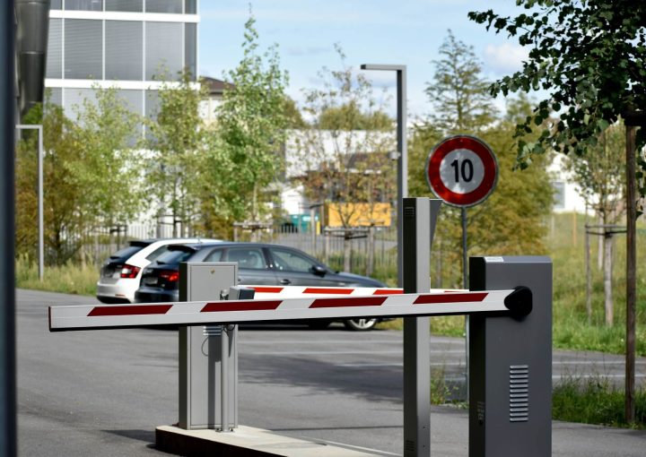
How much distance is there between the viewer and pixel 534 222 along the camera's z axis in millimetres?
25281

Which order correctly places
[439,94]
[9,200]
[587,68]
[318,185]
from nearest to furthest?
[9,200] < [587,68] < [439,94] < [318,185]

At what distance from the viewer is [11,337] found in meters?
4.73

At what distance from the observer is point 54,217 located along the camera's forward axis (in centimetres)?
4150

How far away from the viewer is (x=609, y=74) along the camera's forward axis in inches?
371

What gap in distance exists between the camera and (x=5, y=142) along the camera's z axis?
4.75 meters

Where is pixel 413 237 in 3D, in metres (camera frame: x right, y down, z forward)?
(0.49, 0.05, 6.53)

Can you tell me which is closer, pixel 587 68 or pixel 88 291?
pixel 587 68

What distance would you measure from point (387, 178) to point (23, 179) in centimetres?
1264

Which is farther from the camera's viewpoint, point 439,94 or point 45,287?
point 45,287

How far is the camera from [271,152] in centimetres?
3650

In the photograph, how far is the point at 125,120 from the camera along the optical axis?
137 ft

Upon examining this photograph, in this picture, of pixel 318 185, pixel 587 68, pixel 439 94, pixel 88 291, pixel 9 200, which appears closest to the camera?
pixel 9 200

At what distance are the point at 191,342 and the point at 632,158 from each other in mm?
4229

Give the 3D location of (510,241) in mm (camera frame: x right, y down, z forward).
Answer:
(3860, 267, 24844)

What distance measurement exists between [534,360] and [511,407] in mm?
253

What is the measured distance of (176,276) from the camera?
21172 mm

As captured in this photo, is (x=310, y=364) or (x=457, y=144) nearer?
(x=457, y=144)

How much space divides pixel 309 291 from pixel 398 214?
1531 centimetres

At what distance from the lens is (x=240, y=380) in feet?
44.8

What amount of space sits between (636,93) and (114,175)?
2944 centimetres

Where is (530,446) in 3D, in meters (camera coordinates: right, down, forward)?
(0.99, 1.04, 5.75)

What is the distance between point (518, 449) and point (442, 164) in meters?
7.39
